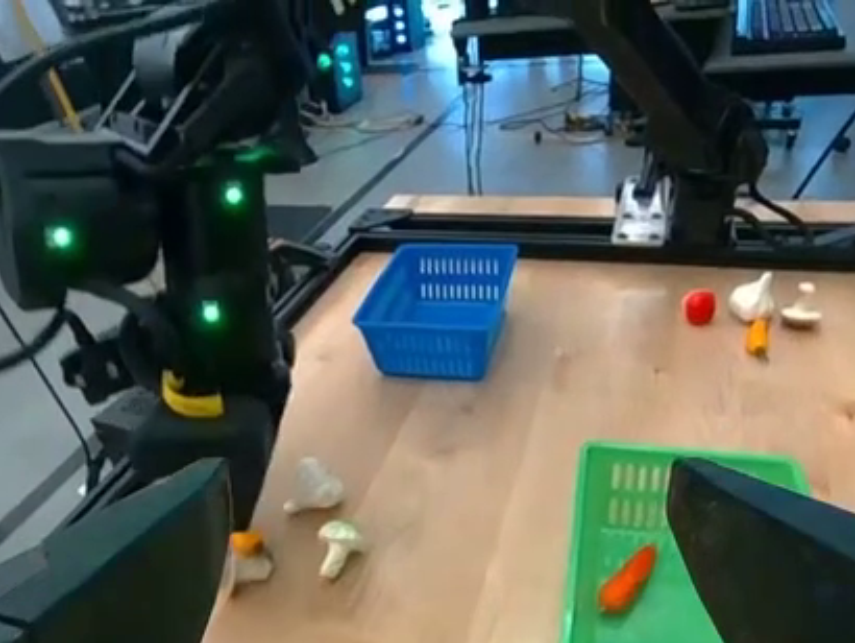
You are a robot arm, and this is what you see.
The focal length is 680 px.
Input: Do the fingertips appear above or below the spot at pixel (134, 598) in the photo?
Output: Above
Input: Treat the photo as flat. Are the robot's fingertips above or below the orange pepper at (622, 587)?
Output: Above
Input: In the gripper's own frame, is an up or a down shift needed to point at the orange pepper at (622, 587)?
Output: Down
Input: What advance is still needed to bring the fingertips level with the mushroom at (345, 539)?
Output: ~24.5 centimeters
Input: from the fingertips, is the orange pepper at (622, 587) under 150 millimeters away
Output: No
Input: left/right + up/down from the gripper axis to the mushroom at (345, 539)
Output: 3.7 centimeters to the left, 16.7 centimeters down
